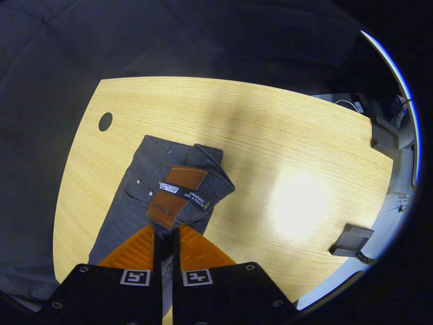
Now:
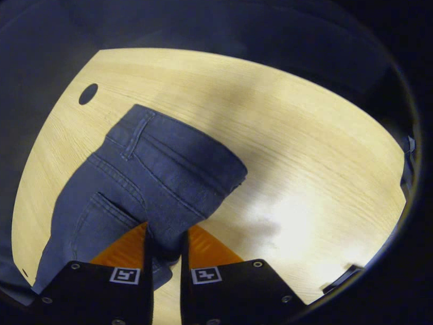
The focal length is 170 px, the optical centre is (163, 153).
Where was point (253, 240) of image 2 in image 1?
[242, 205]
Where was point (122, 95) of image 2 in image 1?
[134, 120]
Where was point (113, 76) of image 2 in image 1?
[122, 105]
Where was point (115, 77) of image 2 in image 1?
[124, 105]
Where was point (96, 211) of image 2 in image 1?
[137, 205]
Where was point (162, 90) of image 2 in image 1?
[163, 114]
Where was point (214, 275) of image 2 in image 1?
on the gripper
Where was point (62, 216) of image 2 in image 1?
[108, 216]
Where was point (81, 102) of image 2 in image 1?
[101, 128]
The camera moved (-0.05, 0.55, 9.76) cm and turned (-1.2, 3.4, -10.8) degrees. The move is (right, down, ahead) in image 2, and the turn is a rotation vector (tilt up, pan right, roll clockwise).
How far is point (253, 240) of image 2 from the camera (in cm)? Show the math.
Same point in image 1: (242, 205)
Lens distortion: too large to triangulate
Estimated depth ≈ 12.2 cm
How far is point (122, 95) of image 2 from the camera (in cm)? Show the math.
Same point in image 1: (134, 120)
Lens distortion: too large to triangulate
Estimated depth ≈ 24.7 cm
